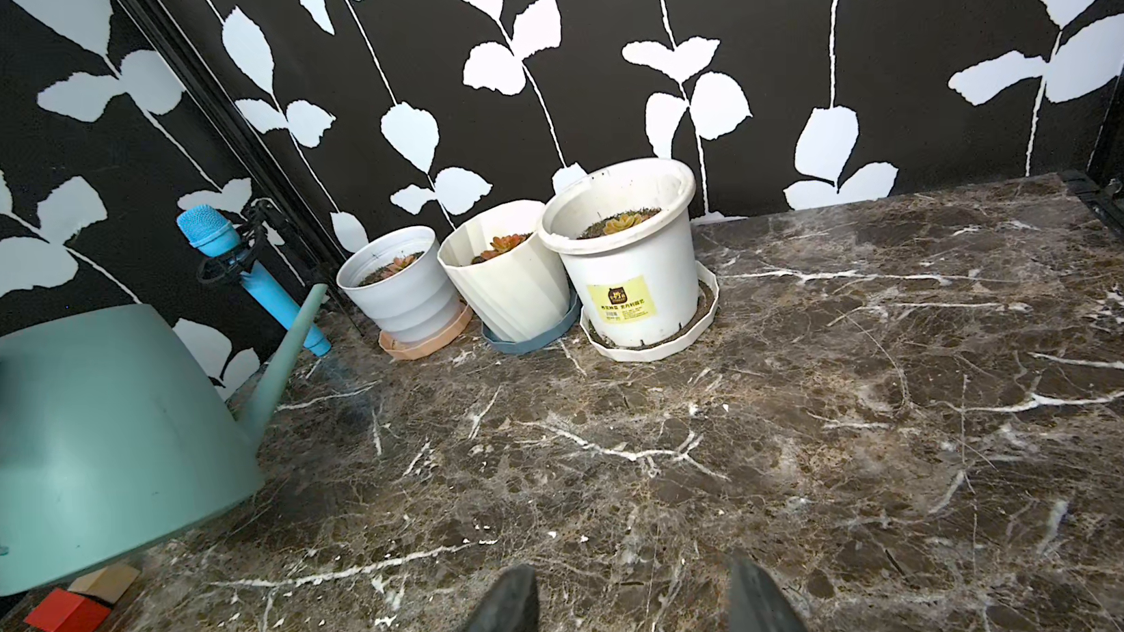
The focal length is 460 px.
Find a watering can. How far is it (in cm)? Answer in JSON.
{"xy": [115, 445], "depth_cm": 29.4}
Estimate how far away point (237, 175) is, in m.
0.77
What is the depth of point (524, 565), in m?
0.37
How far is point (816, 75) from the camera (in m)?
0.56
